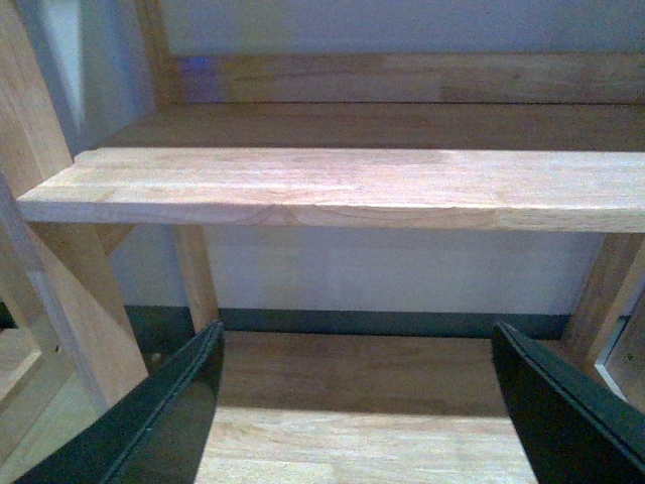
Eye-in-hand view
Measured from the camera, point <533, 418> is 8.3 cm away.
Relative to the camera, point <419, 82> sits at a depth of 46.3 cm.
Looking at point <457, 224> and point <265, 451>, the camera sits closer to point <457, 224>.
